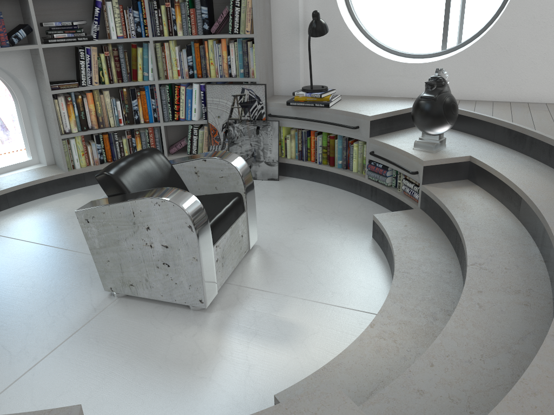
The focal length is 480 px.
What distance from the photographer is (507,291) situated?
81.7 inches

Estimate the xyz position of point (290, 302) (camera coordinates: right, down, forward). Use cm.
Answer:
(8, 61, 265)

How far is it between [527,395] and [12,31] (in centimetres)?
428

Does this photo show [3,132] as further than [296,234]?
Yes

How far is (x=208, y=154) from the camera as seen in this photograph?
3.07m

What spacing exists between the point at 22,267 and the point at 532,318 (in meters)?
2.93

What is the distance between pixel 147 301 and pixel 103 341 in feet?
1.18

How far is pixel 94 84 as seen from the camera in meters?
4.26

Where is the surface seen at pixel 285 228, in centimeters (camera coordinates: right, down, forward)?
(7, 26, 351)

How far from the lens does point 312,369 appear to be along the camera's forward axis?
2.16m

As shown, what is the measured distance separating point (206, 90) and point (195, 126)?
0.39 meters

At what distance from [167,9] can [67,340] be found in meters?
2.96

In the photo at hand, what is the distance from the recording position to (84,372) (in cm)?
220

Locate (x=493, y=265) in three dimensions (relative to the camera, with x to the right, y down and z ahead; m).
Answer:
(1.02, 0.34, 2.27)

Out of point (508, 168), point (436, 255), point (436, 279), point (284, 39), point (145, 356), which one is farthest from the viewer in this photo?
point (284, 39)

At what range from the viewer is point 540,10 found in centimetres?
368

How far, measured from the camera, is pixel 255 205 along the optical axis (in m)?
3.17

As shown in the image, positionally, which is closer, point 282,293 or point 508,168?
point 282,293

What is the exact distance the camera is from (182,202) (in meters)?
2.40

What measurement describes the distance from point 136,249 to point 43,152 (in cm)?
251

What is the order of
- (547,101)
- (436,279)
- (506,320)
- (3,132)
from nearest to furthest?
(506,320)
(436,279)
(547,101)
(3,132)

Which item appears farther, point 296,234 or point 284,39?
point 284,39

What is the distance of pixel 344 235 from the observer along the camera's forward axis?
3360 mm
